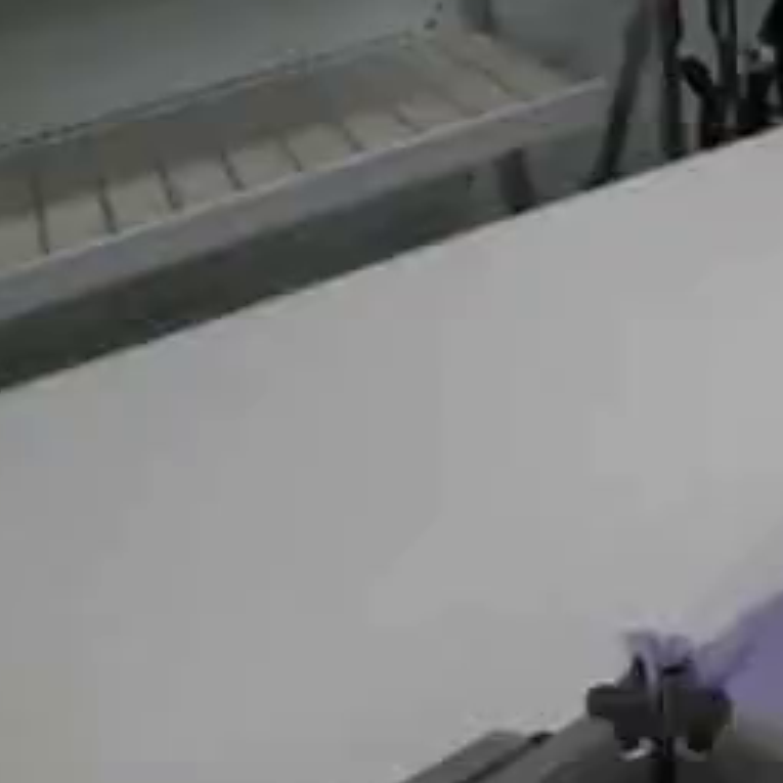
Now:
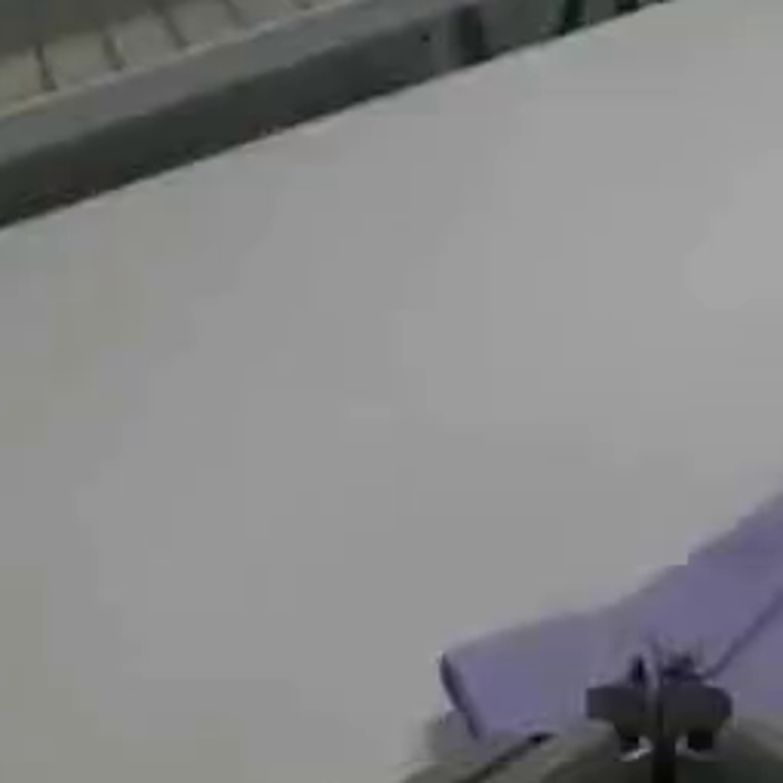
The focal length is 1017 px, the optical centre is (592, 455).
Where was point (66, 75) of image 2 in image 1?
[126, 216]
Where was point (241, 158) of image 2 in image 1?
[307, 299]
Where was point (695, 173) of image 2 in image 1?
[773, 314]
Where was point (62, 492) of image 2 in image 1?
[130, 650]
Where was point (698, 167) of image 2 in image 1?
[775, 308]
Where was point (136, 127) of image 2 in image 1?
[187, 264]
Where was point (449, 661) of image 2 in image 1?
out of view
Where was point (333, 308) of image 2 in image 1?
[408, 453]
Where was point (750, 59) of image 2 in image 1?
out of view
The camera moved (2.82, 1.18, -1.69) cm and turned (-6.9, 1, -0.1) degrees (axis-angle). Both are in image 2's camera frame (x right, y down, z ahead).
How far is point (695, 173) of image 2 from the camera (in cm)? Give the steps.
Match in image 1: (773, 314)
Lens distortion: small
With the camera's turn undone = (773, 314) rotated by (6.9, -1, 0.1) degrees = (759, 187)
Disparity in x = 759 - 695 = 64 px
Pixels from centre = 759 - 592 = 167 px
Depth = (focal length · move right - pixels from centre · move ahead) / disparity = (1017 · 2.82 - 167 · (-1.69)) / 64 = (2867.94 - (-282.23)) / 64 = 3150.17 / 64 = 49.2 cm
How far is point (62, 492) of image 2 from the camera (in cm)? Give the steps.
Match in image 1: (130, 650)
Lens distortion: small
With the camera's turn undone = (130, 650) rotated by (6.9, -1, 0.1) degrees = (116, 526)
Disparity in x = 116 - 62 = 54 px
Pixels from centre = 116 - 592 = -476 px
Depth = (focal length · move right - pixels from centre · move ahead) / disparity = (1017 · 2.82 - (-476) · (-1.69)) / 54 = (2867.94 - 804.44) / 54 = 2063.5 / 54 = 38.2 cm
